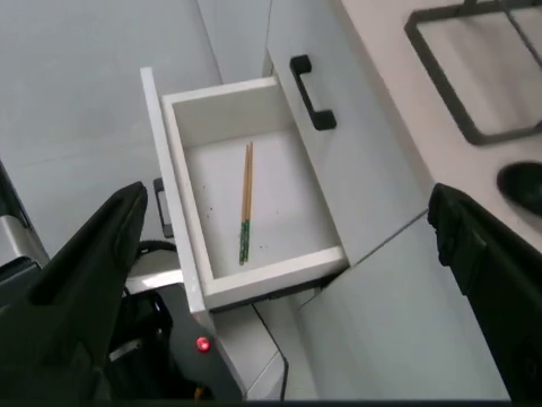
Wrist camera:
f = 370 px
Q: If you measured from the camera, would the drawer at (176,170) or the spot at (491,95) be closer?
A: That would be the spot at (491,95).
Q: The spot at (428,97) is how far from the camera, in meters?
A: Looks like 0.268 m.
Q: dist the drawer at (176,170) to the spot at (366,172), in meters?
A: 0.282 m or so.
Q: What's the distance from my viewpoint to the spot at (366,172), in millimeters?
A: Depth: 364 mm.
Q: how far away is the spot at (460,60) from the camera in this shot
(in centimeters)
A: 28.1 cm.
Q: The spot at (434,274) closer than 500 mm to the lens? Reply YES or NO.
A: YES
